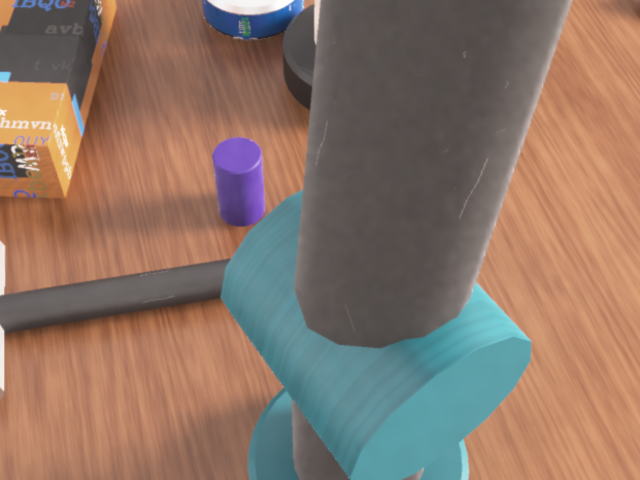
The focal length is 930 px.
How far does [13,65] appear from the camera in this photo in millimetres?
661

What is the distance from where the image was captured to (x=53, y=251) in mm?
632

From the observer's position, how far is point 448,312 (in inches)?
13.54

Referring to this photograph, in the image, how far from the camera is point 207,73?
738 millimetres

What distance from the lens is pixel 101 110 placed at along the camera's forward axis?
2.337ft

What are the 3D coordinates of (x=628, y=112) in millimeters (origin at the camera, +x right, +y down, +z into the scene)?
(236, -98, 715)

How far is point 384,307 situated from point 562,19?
0.120 metres

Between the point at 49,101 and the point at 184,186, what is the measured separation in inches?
4.36

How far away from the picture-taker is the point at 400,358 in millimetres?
344

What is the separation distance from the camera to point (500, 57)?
243mm

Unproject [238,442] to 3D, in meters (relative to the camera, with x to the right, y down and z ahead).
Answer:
(-0.048, 0.120, 0.551)

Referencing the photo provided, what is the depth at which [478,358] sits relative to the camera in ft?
1.153

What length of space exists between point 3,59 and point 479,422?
444mm

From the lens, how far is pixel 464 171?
276 millimetres

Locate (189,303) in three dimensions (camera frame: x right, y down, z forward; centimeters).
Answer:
(-8.5, 4.1, 59.9)
